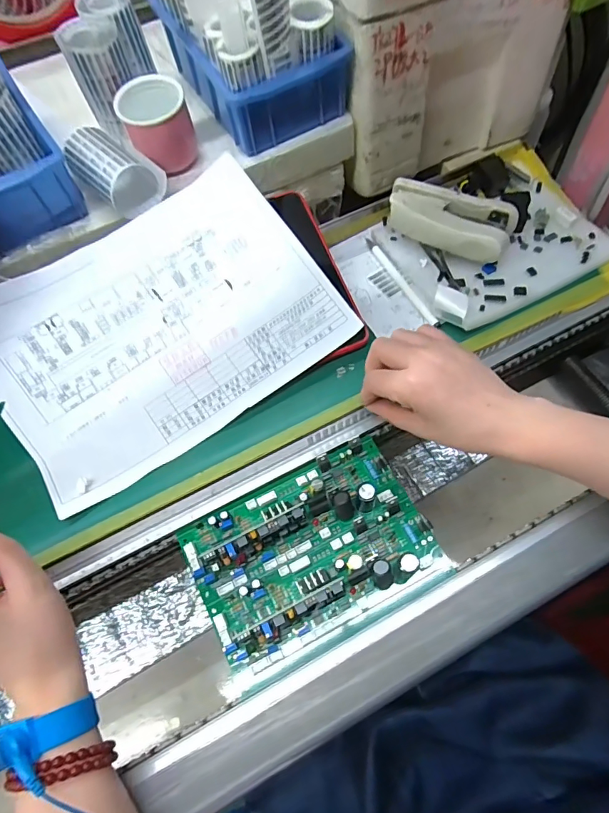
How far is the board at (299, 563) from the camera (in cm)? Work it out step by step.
Edges: (207, 611), (414, 503)
True size across the line of sight ≈ 17.8 cm
Apparent size = √((414 − 207)² + (611 − 503)²) = 233 px
Focal length ≈ 440 px
Distance from the camera = focal length × true size ÷ apparent size = 440 × 17.8 ÷ 233 = 33.6 cm
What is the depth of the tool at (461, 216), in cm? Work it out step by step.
Edges: (389, 198), (513, 234)
True size across the line of sight ≈ 12.1 cm
Apparent size = √((513 − 389)² + (234 − 198)²) = 129 px
Distance from the camera = focal length × true size ÷ apparent size = 440 × 12.1 ÷ 129 = 41.3 cm
